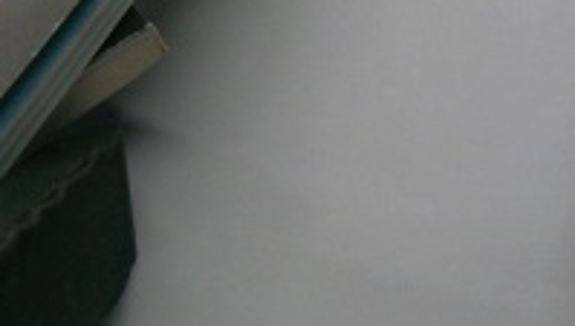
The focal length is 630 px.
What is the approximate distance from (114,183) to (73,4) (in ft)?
0.08

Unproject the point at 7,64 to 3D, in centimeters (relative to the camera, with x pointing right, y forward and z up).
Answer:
(-3.3, 7.5, 1.2)

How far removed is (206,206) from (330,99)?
2.9 cm

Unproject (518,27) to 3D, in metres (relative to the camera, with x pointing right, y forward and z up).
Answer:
(0.044, 0.116, 0.026)

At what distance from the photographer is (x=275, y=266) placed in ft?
0.33

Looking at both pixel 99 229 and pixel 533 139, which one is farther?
pixel 533 139

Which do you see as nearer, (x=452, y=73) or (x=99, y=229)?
(x=99, y=229)

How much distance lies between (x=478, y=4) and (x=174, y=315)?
0.259 ft

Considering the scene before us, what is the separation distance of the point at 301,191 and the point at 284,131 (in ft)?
0.04

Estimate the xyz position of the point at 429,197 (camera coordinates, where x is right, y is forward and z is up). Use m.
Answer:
(0.024, 0.103, -0.006)

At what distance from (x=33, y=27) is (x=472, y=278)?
0.07 metres

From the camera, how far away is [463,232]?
101 millimetres

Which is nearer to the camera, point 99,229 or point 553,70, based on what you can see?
point 99,229

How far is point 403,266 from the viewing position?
9.9cm

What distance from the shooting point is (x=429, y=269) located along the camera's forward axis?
0.10 metres

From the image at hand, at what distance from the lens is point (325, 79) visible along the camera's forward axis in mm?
114

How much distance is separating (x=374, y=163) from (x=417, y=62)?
2.2 centimetres

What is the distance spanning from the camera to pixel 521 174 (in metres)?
0.10

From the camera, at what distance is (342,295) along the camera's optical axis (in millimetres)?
98

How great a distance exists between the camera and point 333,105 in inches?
4.41

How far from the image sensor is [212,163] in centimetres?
10.9
